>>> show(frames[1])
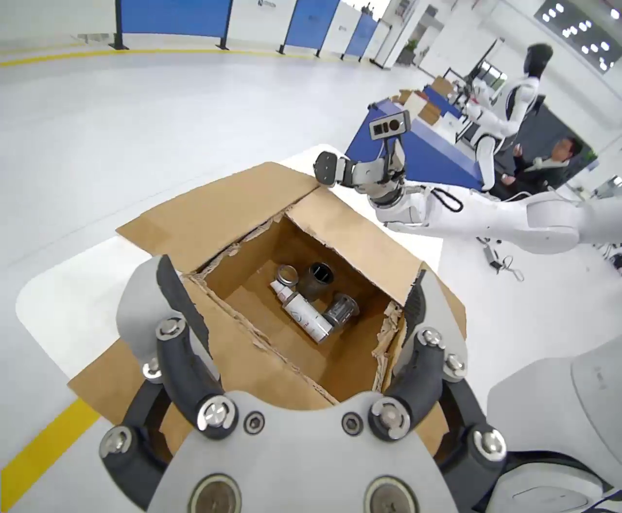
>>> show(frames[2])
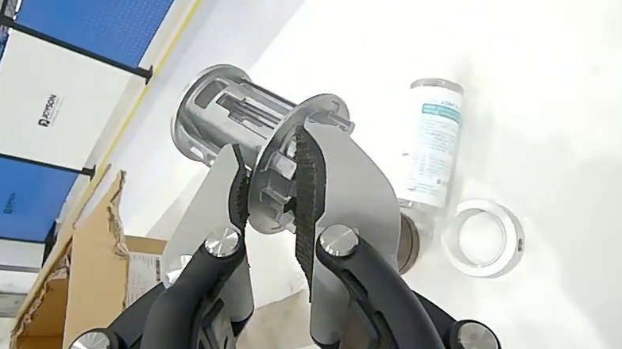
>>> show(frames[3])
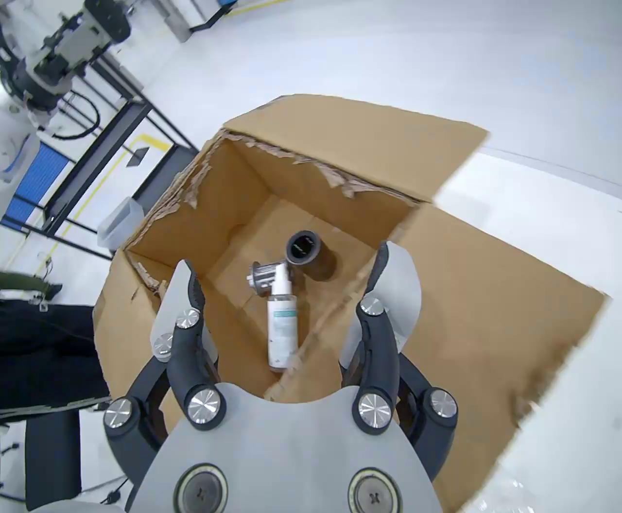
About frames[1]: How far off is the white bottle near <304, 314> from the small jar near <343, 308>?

0.078 m

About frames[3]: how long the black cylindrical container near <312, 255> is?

0.079 m

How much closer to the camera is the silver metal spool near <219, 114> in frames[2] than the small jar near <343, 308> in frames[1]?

0.275 m

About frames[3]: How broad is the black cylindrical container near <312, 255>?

0.046 m

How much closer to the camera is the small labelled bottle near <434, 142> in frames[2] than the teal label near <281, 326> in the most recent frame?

0.043 m

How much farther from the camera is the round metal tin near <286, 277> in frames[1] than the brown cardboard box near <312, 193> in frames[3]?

0.142 m

